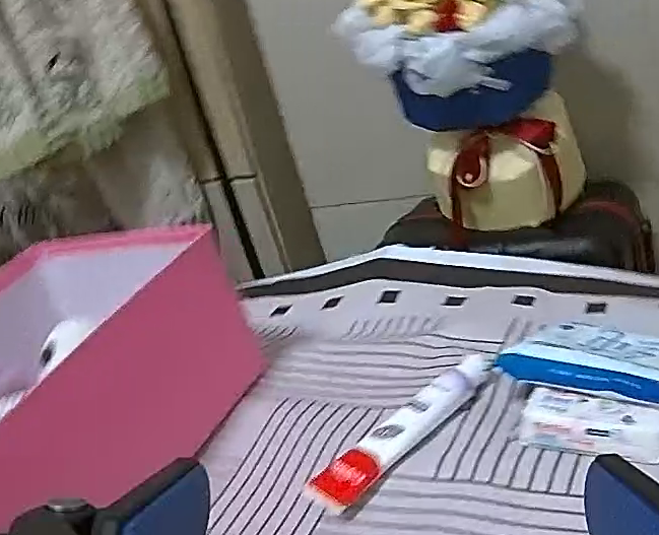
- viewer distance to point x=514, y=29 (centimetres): 77.3
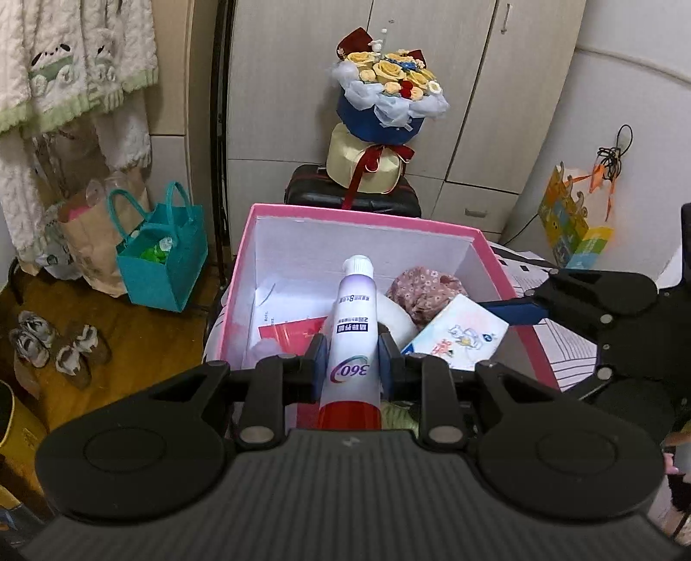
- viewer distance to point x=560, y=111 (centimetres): 87.5
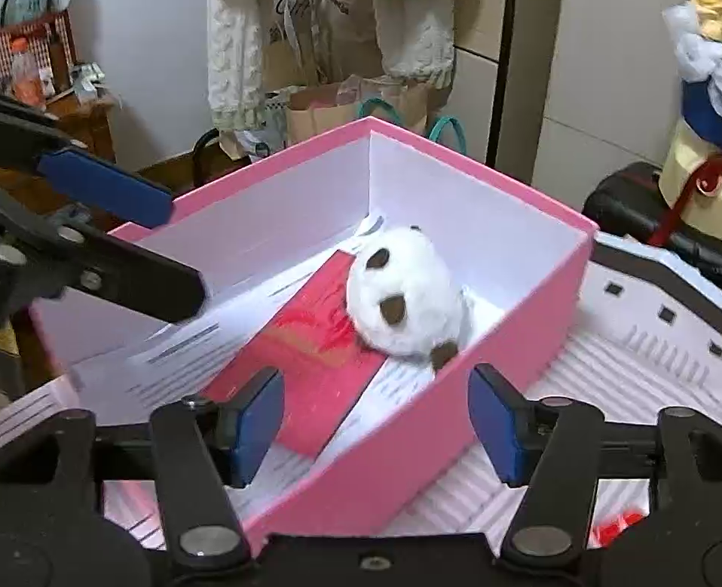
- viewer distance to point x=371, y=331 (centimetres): 36.3
